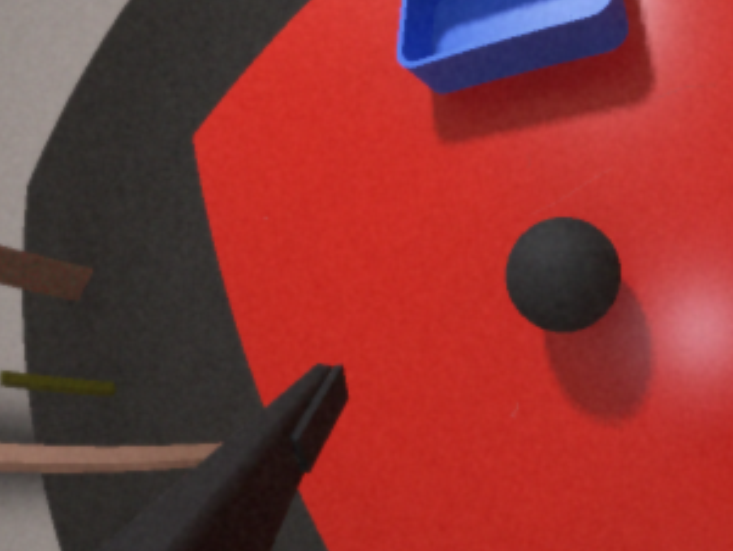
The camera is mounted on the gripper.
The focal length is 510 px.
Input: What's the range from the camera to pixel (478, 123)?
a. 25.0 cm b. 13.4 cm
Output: a. 25.0 cm
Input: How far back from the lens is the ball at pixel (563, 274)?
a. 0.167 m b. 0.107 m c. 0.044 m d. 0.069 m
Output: a. 0.167 m
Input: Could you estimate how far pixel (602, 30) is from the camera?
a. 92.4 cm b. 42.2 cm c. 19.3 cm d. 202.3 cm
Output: c. 19.3 cm
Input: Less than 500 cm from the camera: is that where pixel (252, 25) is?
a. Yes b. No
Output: a. Yes
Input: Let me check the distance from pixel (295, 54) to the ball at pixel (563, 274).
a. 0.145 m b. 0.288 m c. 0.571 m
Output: b. 0.288 m
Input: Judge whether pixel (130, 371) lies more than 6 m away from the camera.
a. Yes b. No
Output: b. No
